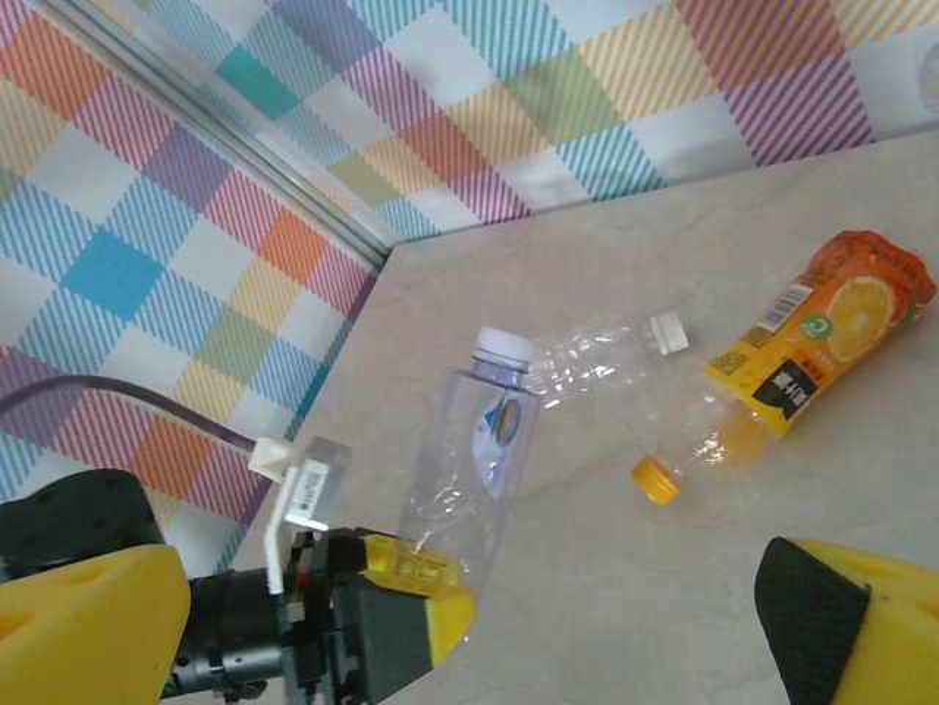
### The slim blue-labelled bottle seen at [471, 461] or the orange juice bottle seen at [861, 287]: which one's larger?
That would be the orange juice bottle.

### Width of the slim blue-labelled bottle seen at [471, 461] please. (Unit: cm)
5.5 cm, roughly.

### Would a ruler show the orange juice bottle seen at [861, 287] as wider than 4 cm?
Yep.

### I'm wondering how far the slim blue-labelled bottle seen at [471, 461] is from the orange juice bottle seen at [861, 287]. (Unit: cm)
They're about 24.1 cm apart.

